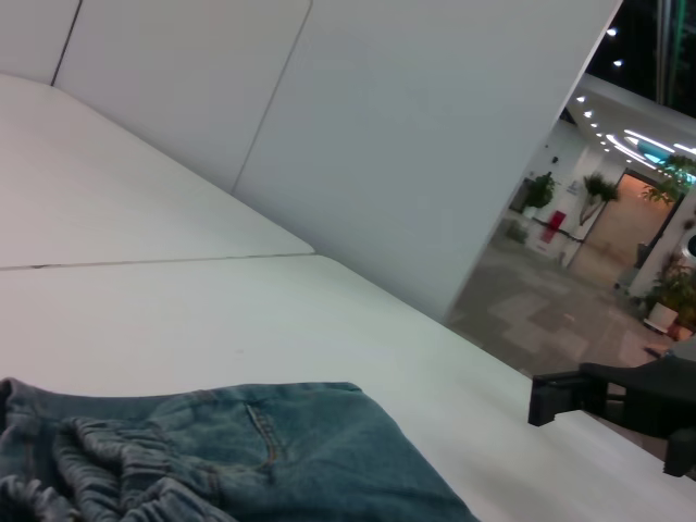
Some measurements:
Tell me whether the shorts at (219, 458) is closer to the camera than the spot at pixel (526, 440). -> Yep.
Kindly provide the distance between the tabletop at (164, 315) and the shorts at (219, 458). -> About 21 cm.
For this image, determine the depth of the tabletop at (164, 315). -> About 53 cm.
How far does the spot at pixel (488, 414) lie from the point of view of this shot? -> About 65 cm.
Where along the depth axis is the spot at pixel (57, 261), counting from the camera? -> About 53 cm.
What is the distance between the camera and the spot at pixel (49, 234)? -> About 58 cm.
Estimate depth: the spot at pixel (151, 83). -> About 108 cm.
